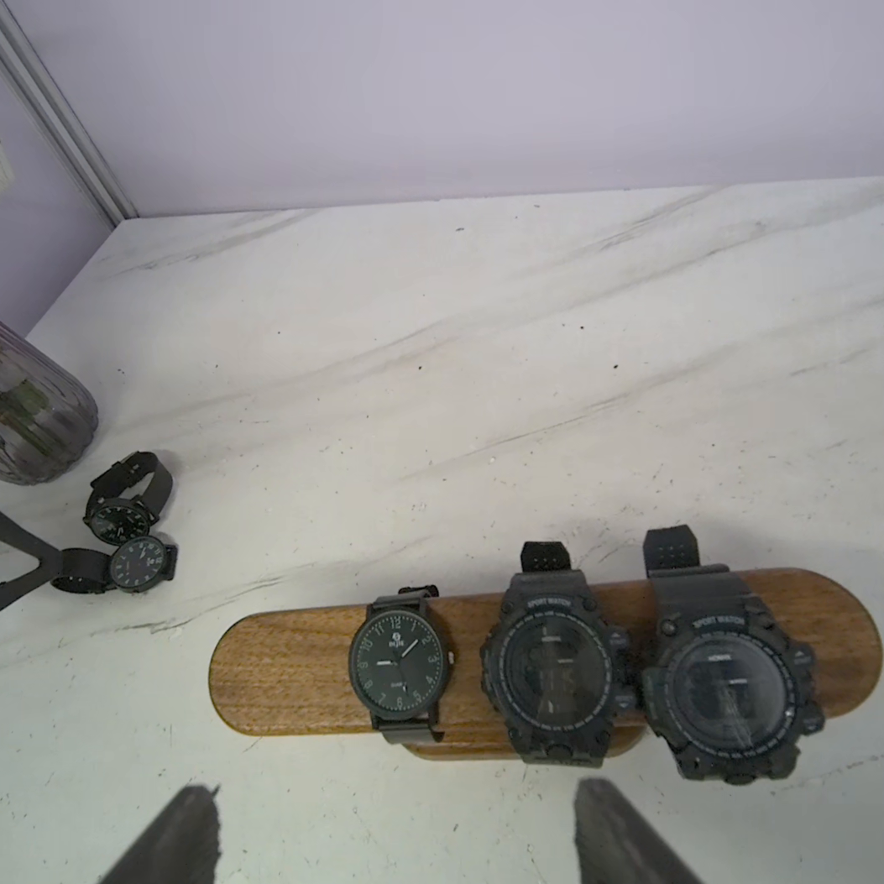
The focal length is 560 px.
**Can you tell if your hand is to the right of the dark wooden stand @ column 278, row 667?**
yes

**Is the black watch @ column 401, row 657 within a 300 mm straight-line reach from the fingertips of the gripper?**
yes

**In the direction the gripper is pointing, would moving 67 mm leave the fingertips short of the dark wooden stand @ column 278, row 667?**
yes

